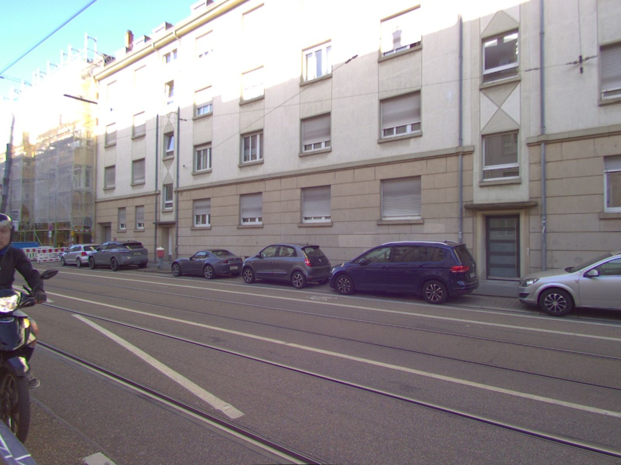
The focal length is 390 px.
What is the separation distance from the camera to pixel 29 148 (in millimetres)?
39231

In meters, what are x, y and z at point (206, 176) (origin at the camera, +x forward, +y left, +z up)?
(22.38, 6.07, 3.19)

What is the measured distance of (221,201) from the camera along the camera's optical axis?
21.6m

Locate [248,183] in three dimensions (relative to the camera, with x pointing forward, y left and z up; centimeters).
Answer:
(2029, 326, 251)

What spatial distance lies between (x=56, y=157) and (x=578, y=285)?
35.6 meters

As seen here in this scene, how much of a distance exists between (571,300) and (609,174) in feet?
17.7

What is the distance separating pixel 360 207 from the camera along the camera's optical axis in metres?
16.3

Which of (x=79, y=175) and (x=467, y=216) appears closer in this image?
(x=467, y=216)

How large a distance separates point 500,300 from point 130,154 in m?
25.8

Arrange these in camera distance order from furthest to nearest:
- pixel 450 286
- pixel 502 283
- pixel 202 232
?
pixel 202 232
pixel 502 283
pixel 450 286

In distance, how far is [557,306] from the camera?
8835 millimetres

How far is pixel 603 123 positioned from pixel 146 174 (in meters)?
24.7

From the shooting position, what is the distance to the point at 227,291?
12.5 meters

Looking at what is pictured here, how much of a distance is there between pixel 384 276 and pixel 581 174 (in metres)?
6.67

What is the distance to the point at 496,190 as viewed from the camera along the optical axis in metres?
13.2

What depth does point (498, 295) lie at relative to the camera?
1128 centimetres

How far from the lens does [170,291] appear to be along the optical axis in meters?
11.8

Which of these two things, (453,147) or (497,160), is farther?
(497,160)

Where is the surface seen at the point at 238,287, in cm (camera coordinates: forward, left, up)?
(1397, 261, -193)

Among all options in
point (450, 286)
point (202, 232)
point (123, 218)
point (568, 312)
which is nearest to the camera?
point (568, 312)

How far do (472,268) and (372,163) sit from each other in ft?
22.4

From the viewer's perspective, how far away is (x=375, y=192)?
1590 centimetres
